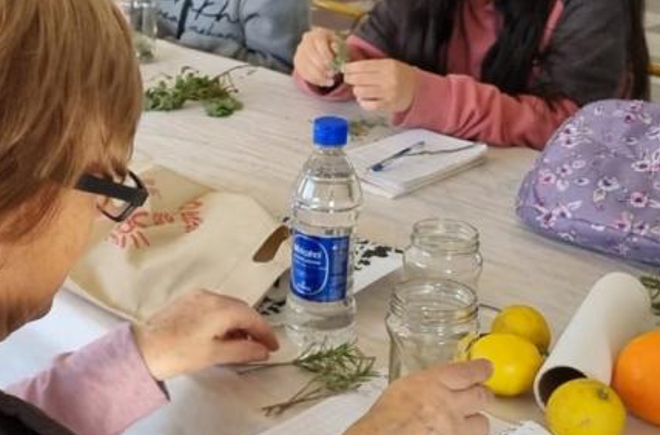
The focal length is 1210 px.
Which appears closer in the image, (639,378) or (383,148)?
(639,378)

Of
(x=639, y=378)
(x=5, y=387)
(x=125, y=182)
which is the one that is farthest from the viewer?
(x=5, y=387)

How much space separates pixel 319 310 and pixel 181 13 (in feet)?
5.28

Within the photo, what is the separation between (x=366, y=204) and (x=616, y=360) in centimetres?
56

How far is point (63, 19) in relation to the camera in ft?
2.66

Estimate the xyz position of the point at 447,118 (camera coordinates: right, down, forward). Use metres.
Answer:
(0.19, -0.16, 1.99)

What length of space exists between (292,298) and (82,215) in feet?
1.62

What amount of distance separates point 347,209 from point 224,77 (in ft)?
2.85

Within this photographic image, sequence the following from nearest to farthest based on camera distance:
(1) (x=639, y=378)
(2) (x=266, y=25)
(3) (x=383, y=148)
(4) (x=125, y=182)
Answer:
(4) (x=125, y=182) < (1) (x=639, y=378) < (3) (x=383, y=148) < (2) (x=266, y=25)

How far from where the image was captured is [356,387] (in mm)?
1258

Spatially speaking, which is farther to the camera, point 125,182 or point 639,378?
point 639,378

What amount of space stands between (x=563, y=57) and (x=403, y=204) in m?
0.55

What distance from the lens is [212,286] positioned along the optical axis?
4.54 feet

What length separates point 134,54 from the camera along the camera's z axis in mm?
905

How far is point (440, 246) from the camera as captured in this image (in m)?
1.45

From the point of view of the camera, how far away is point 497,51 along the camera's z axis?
2.21 meters

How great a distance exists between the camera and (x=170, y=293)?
53.8 inches

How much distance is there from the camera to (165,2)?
2843mm

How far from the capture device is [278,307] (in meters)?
1.40

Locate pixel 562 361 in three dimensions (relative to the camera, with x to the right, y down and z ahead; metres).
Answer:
(0.23, 0.14, 1.21)

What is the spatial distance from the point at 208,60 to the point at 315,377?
4.23ft

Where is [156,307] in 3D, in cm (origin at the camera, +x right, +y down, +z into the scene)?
(-19, 10, 134)
